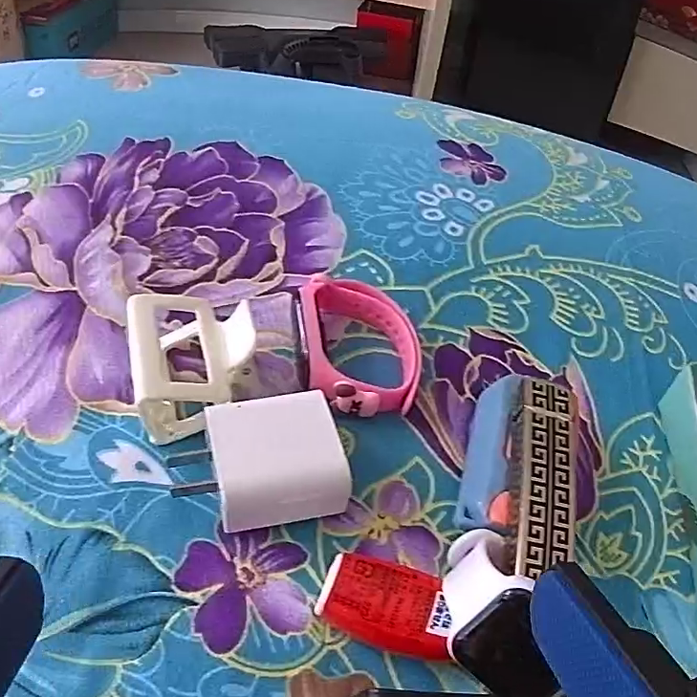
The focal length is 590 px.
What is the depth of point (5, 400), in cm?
22.2
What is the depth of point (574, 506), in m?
0.172
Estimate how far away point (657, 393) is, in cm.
24.2
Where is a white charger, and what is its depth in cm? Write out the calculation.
Location: (279, 456)
Endpoints: (250, 400), (268, 525)
Apparent size = √((268 - 250)² + (525 - 400)²) = 126 px
Actual size ≈ 4.3 cm
Distance = focal length · actual size / apparent size = 590 · 4.3 / 126 = 20.1 cm
